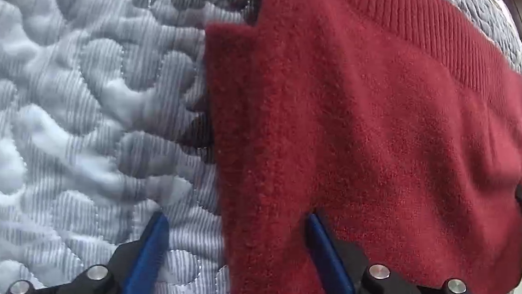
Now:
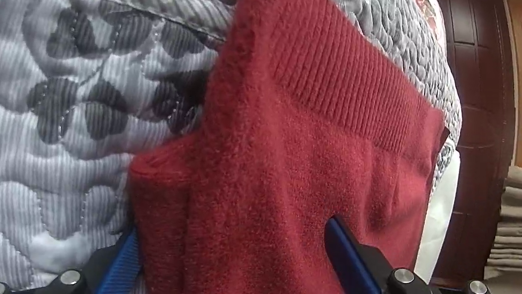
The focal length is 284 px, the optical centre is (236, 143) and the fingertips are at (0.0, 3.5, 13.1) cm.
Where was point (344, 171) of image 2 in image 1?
[422, 79]
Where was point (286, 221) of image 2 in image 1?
[365, 110]
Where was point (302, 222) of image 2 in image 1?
[387, 121]
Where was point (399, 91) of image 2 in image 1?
[464, 29]
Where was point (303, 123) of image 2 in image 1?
[367, 27]
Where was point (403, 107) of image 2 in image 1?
[473, 45]
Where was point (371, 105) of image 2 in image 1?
[435, 31]
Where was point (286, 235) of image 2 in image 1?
[366, 125]
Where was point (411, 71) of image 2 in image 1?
[475, 24]
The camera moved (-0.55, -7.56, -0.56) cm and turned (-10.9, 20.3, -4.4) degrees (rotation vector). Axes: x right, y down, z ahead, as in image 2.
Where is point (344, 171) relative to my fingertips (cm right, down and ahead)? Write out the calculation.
Same point in image 1: (422, 79)
Lens distortion: large, but it mostly cancels out here
Corrected for the turn = (422, 79) rotated by (10.9, -20.3, 4.4) degrees = (313, 43)
Disparity in y = 43 - 171 = -128 px
Pixels from centre = 43 - 143 = -100 px
Depth = (focal length × move down - pixels from centre × move ahead) / disparity = (284 × (-7.56) - (-100) × (-0.56)) / (-128) = (-2147.04 - 56) / (-128) = -2203.04 / (-128) = 17.2 cm
Right of the camera ≈ 7.0 cm
Down from the camera ≈ 1.8 cm
From the fingertips = (right, down, depth) - fingertips = (7.0, 1.8, 17.2) - (0.0, 3.5, 13.1) = (7.0, -1.7, 4.1) cm
If I closed now, would that point be between the fingertips? no
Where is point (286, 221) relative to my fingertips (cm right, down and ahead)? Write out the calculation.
Same point in image 1: (365, 110)
Lens distortion: large, but it mostly cancels out here
Corrected for the turn = (365, 110) rotated by (10.9, -20.3, 4.4) degrees = (263, 64)
Disparity in y = 64 - 221 = -157 px
Pixels from centre = 64 - 143 = -79 px
Depth = (focal length × move down - pixels from centre × move ahead) / disparity = (284 × (-7.56) - (-79) × (-0.56)) / (-157) = (-2147.04 - 44.24) / (-157) = -2191.28 / (-157) = 14.0 cm
Right of the camera ≈ 2.6 cm
Down from the camera ≈ 4.0 cm
From the fingertips = (right, down, depth) - fingertips = (2.6, 4.0, 14.0) - (0.0, 3.5, 13.1) = (2.6, 0.5, 0.9) cm
If I closed now, would that point be between the fingertips? maybe
